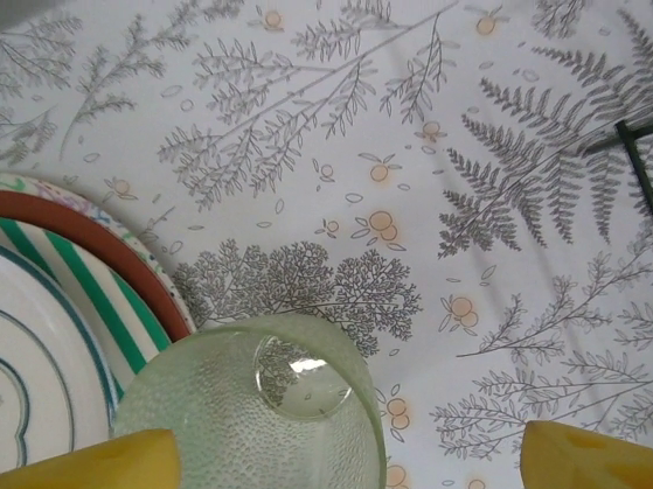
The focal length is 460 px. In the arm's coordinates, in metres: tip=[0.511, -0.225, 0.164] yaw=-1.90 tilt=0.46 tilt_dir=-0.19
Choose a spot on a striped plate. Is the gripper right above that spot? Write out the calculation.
Striped plate: at (83, 292)
Going straight down, the gripper lands at: (353, 407)
Error right in the picture ≈ -0.142 m
Error up in the picture ≈ 0.032 m
Picture right, in the arm's axes = (cos(yaw), sin(yaw)) = (cos(-1.90), sin(-1.90)) = (-0.323, -0.946)
Picture up, in the arm's axes = (-sin(yaw), cos(yaw)) = (0.946, -0.323)
Move = error right × picture right + error up × picture up = -0.142 × (-0.323, -0.946) + 0.032 × (0.946, -0.323) = (0.076, 0.124) m
New position = tip + move = (0.511, -0.225) + (0.076, 0.124) = (0.587, -0.101) m
Length of the move = √(0.076² + 0.124²) = 0.145 m
Lined up (within 0.02 m)? 0.145 ≥ 0.02, so no
